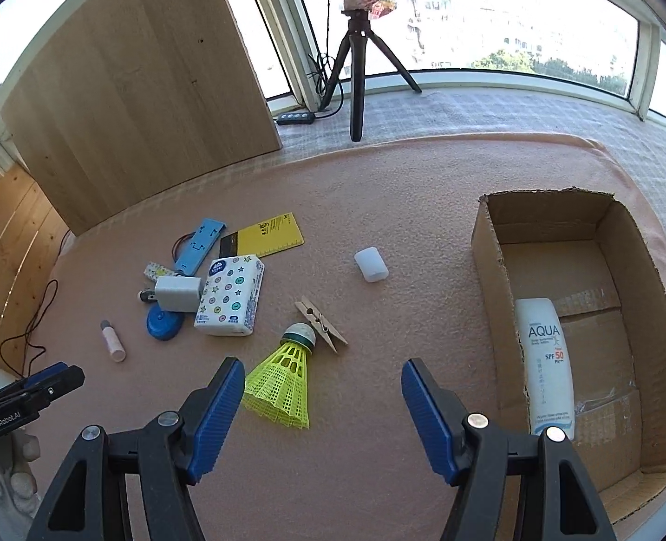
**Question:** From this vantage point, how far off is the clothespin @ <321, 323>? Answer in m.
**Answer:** approx. 0.229 m

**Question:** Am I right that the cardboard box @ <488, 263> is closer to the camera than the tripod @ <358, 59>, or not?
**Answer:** yes

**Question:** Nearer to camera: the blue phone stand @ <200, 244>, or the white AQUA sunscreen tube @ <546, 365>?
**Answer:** the white AQUA sunscreen tube

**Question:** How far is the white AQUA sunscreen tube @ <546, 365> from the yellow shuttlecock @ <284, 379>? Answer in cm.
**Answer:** approx. 18.3 cm

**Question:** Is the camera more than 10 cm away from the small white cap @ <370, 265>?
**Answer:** yes

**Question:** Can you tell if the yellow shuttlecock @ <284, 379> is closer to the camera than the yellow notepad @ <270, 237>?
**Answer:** yes

